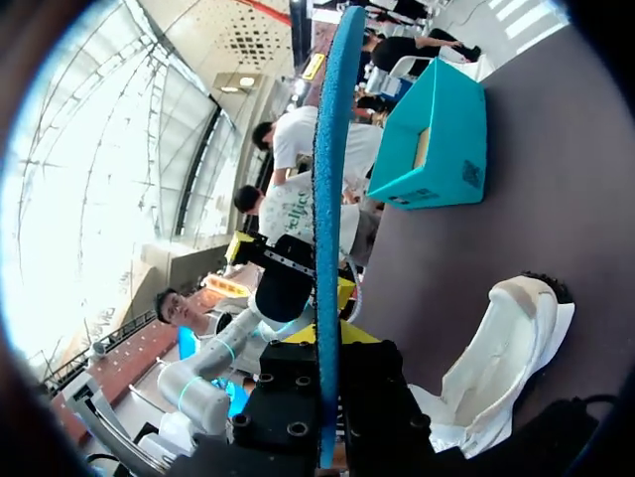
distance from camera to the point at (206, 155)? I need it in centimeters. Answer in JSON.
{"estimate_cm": 518.5}
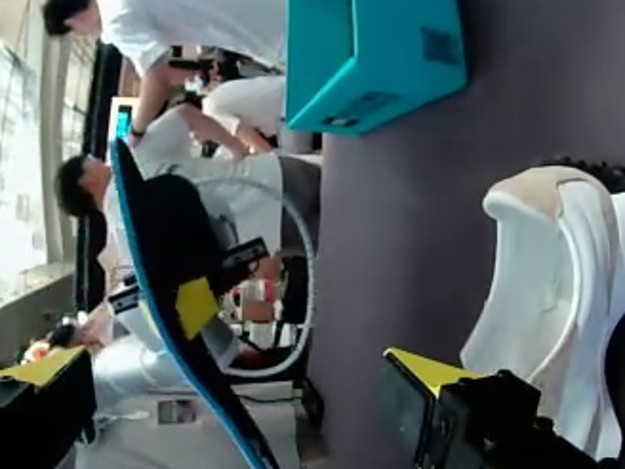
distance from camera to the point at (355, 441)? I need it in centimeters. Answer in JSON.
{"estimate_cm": 66.8}
